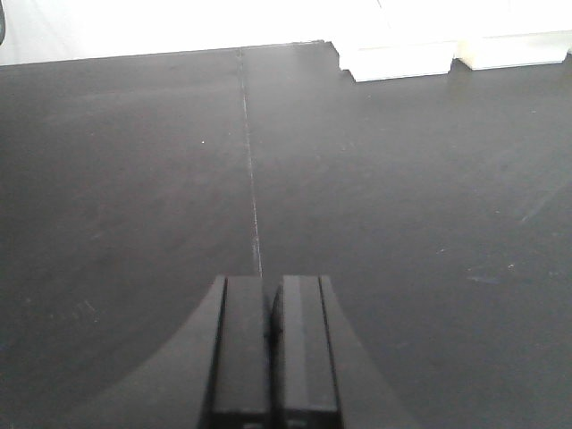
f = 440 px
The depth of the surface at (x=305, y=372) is 7.7 centimetres.
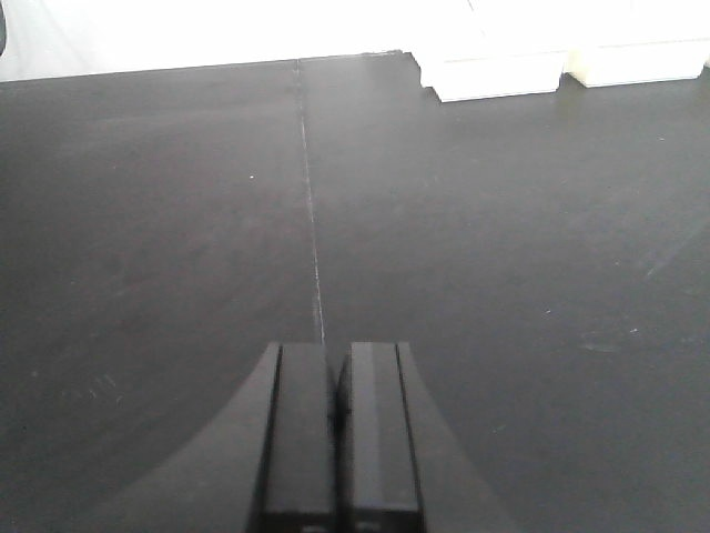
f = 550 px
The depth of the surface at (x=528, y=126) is 53.5 centimetres.
